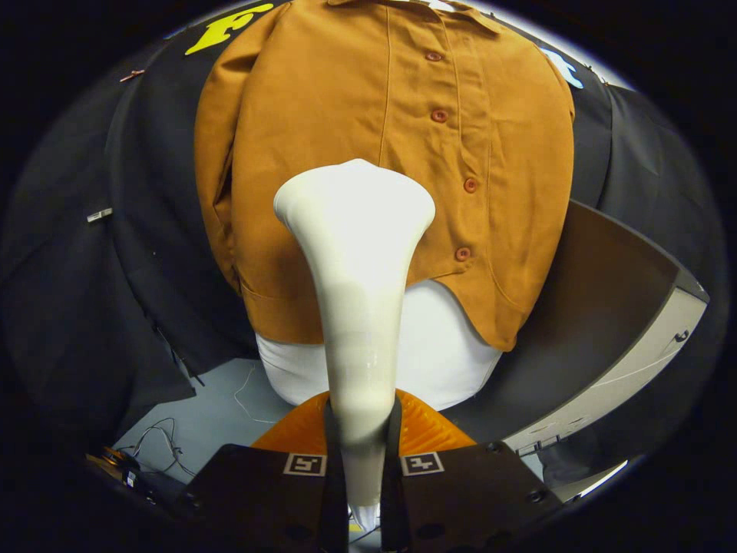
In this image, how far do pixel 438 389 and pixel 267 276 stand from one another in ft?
0.98

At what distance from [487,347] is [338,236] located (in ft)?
0.94

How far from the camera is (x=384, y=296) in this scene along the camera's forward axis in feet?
0.36

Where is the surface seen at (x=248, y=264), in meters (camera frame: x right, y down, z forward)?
(-0.118, -0.014, 0.227)

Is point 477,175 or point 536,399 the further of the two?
point 536,399

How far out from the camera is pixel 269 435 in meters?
0.08

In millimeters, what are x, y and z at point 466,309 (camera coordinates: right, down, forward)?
(107, 41, 258)

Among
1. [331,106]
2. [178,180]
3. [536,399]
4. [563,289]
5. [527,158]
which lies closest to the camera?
[331,106]

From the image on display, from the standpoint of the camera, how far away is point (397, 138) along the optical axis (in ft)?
0.61

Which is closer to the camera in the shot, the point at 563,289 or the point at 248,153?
the point at 248,153

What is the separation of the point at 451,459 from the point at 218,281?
0.85 metres

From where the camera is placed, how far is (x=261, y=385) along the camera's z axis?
109.1 centimetres

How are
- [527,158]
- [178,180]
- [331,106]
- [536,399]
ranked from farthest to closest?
1. [178,180]
2. [536,399]
3. [527,158]
4. [331,106]

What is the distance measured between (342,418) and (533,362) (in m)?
0.30

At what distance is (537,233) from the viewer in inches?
8.72

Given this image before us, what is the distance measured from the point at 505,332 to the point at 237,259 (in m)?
0.32

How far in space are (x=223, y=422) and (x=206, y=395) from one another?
194mm

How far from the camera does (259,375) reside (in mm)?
1113

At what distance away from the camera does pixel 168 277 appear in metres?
0.67

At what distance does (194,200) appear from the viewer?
0.54 m

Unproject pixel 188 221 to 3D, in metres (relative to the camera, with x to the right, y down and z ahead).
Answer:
(-0.513, -0.187, 0.570)

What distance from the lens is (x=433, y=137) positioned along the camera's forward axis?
0.18 m
